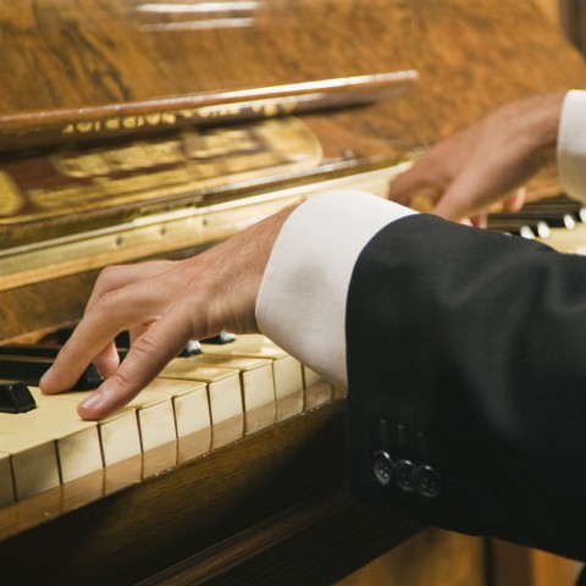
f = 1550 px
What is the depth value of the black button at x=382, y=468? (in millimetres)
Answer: 725 millimetres.
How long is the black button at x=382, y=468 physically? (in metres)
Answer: 0.016 metres.
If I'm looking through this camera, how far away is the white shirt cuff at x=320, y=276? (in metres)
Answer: 0.736 metres.
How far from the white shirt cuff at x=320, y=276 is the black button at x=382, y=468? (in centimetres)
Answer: 9.5 centimetres.
